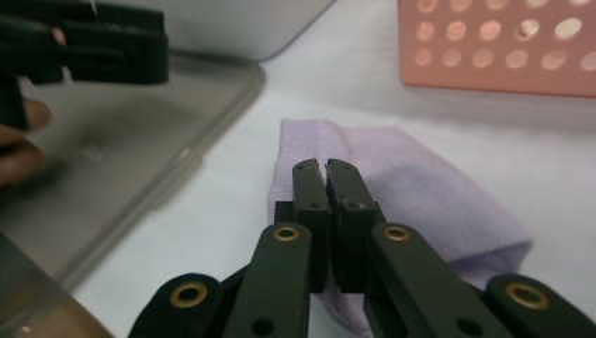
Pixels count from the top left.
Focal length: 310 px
<question>How much more distant from the viewpoint is point 252,204 than the lavender sock at 423,190?</question>
<answer>5.2 centimetres</answer>
<question>Estimate how far from the lens point 238,113 is.</question>
<answer>21.3 centimetres</answer>
<question>10 centimetres — is point 480,309 closer than that to the camera? Reply YES or NO.</question>
<answer>YES</answer>
<question>What's the distance between the lavender sock at 423,190 and point 468,192?</question>
<answer>1.4 centimetres</answer>
<question>Point 345,192 is how far from the camera?</question>
<answer>8.5 centimetres</answer>
<question>From the camera, how far is point 72,168?</question>
<answer>21.8 centimetres</answer>
<question>How far back from the lens is point 468,192?</question>
<answer>10.1 centimetres</answer>
